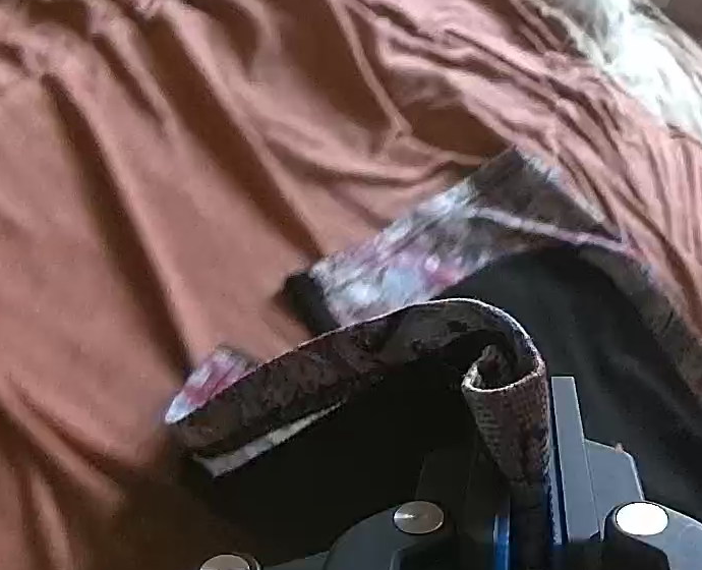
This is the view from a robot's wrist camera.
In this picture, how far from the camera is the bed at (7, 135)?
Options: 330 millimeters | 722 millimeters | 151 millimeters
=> 330 millimeters
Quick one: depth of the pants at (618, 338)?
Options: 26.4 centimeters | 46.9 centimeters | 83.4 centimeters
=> 46.9 centimeters
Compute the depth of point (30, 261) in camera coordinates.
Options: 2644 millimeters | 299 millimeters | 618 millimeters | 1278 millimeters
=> 299 millimeters
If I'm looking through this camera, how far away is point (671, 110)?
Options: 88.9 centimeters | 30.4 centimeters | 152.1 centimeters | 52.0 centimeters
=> 88.9 centimeters
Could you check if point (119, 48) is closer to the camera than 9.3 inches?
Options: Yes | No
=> No
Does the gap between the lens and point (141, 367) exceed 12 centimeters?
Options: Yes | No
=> Yes
